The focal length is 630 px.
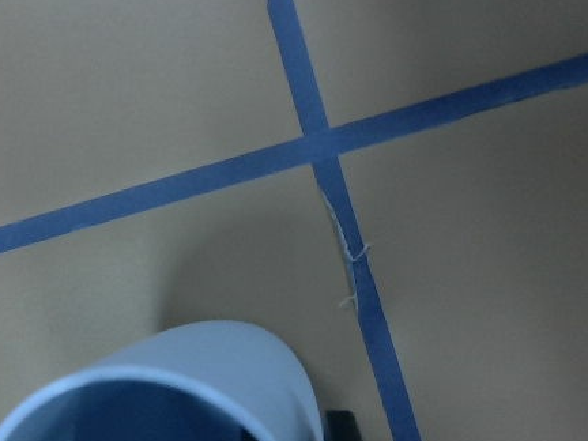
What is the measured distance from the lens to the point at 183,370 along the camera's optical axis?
159mm

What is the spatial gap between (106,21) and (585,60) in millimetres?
172

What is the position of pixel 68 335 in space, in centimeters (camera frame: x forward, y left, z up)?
(23.5, 8.6, -4.4)

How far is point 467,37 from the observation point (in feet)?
0.750

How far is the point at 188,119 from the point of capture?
231mm

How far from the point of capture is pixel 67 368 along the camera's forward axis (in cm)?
23.5

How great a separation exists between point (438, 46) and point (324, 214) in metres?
0.072

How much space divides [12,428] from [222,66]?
13.9 centimetres

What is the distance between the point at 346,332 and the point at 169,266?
7.0 centimetres

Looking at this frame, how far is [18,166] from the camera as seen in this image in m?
0.233

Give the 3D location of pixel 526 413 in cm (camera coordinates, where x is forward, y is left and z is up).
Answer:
(23.3, -8.3, -6.9)

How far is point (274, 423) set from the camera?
14.9 centimetres

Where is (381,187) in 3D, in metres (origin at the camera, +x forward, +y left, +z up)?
(0.231, -0.031, 0.012)

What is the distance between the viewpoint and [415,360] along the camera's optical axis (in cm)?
23.3

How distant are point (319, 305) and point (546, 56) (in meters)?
0.119

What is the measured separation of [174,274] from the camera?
23.3 centimetres

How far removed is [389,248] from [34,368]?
0.465ft

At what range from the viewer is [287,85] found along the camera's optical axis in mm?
230
